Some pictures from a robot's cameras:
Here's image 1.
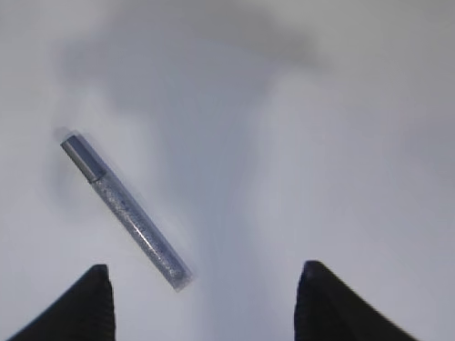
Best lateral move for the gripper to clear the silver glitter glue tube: right.
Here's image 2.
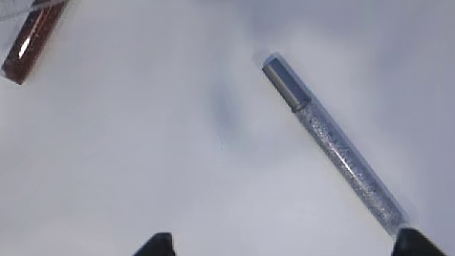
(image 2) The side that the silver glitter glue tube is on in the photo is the right.
